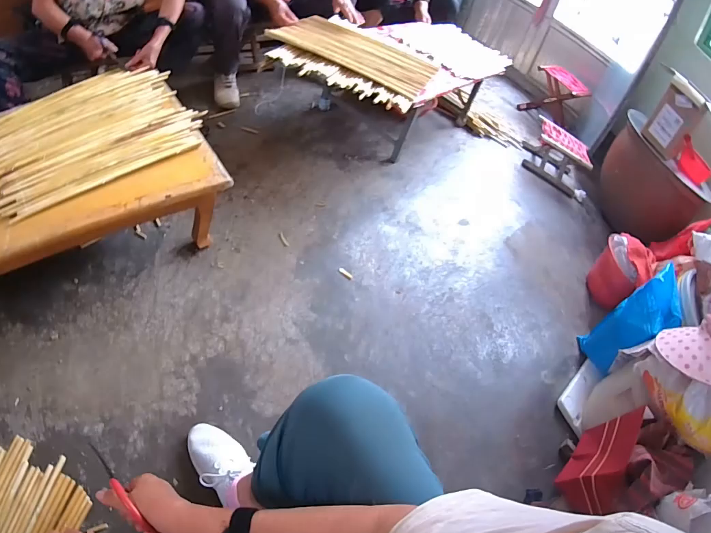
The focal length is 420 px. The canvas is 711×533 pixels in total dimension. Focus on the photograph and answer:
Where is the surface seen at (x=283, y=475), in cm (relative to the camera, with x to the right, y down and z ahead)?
(-7.2, 23.5, 42.6)

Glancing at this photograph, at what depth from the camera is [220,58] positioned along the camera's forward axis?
4.121 feet

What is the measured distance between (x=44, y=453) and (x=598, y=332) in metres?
1.50

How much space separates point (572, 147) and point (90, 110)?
1.88 metres

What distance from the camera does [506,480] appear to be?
889 mm

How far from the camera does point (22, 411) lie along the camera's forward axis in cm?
63.5

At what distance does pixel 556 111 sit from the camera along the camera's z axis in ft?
7.20

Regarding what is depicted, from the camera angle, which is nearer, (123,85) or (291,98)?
(123,85)

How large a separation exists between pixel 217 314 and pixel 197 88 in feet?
3.63

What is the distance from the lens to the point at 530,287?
1305mm

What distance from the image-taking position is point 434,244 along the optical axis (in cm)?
129.0

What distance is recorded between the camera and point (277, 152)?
1.34 meters

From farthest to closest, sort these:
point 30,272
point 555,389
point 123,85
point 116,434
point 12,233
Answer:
point 555,389
point 123,85
point 30,272
point 116,434
point 12,233

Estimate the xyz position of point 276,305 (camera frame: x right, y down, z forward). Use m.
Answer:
(-0.187, 0.093, 0.989)

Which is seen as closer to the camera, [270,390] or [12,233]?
[12,233]

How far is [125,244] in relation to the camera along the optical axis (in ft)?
3.11

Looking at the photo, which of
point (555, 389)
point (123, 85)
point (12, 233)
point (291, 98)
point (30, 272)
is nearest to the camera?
point (12, 233)

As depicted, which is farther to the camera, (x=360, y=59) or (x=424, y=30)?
(x=424, y=30)

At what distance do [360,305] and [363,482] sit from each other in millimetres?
703

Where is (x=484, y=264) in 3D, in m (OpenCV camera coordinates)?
(0.417, -0.008, 1.304)

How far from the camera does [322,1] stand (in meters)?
1.51

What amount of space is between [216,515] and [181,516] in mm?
38

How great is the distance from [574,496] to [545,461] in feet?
0.84
